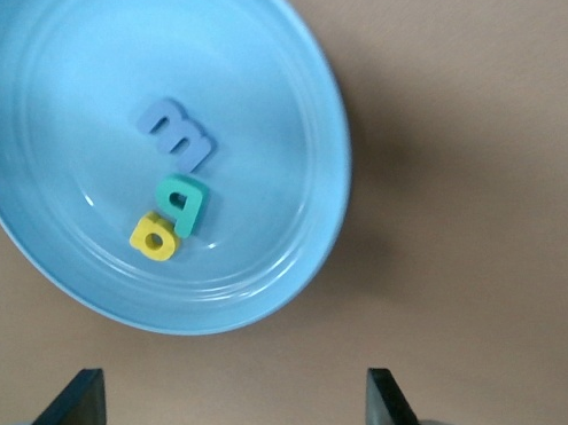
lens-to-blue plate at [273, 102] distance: 20 cm
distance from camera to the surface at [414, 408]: 27 cm
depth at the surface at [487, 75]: 19 cm
